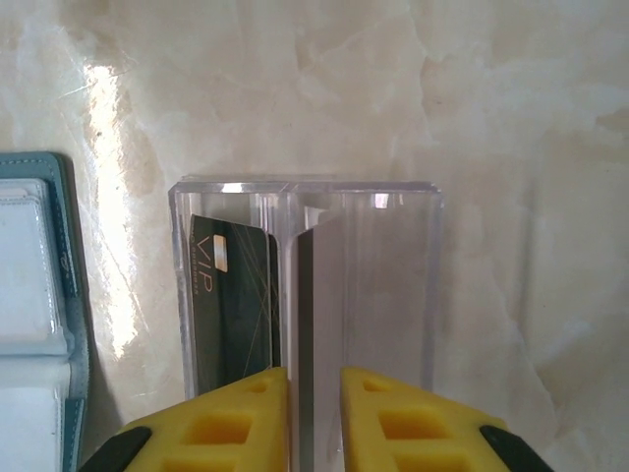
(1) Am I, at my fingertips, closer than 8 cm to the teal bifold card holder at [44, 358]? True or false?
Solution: false
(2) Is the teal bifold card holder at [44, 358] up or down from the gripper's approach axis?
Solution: down
